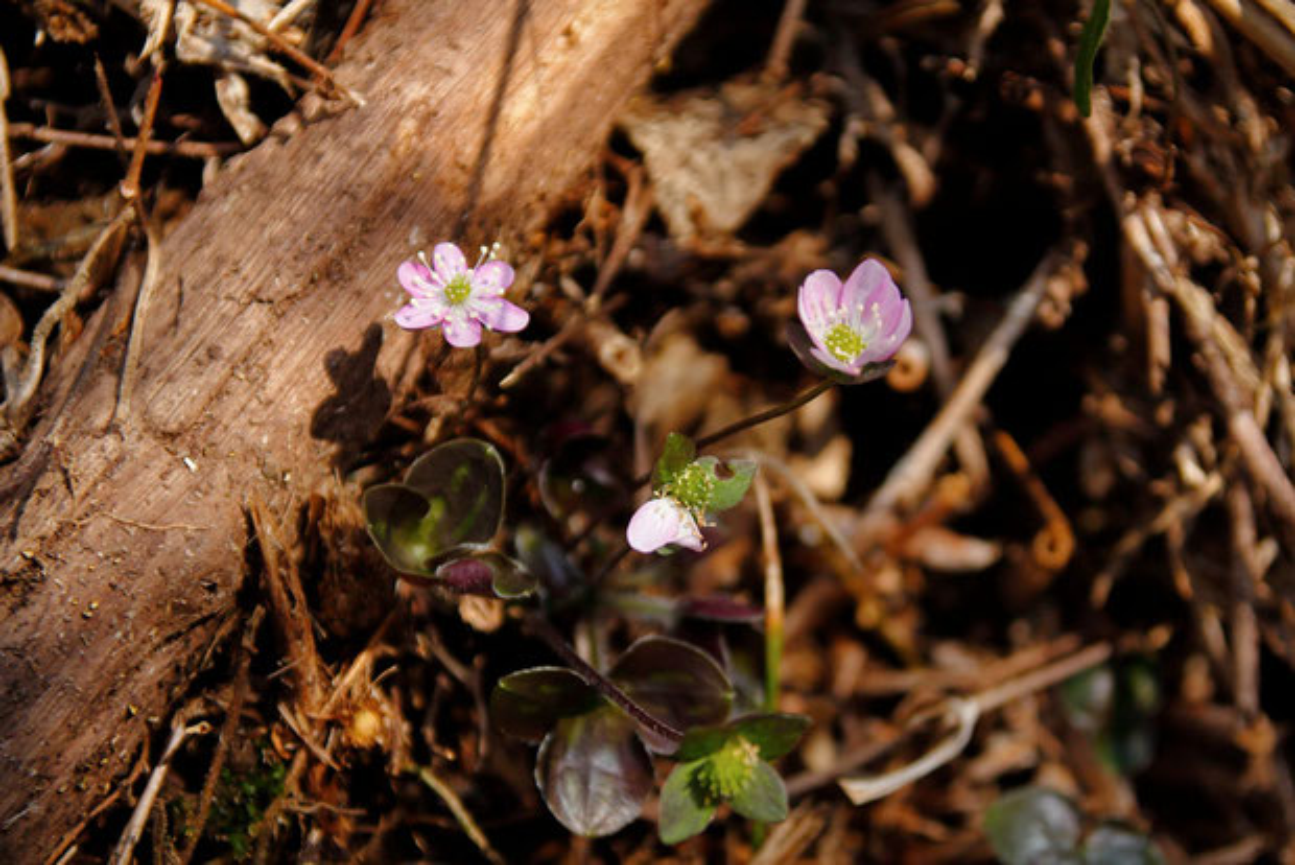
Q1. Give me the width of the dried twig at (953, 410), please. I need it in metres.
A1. 0.004 m

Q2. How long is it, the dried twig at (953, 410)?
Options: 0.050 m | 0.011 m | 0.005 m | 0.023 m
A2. 0.050 m

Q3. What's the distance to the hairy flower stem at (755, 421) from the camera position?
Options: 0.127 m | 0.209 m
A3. 0.127 m

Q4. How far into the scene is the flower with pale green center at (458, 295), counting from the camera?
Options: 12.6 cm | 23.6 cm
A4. 12.6 cm

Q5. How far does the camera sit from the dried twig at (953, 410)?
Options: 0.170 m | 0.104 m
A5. 0.170 m

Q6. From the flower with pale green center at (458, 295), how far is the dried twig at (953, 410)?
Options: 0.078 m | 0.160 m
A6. 0.078 m

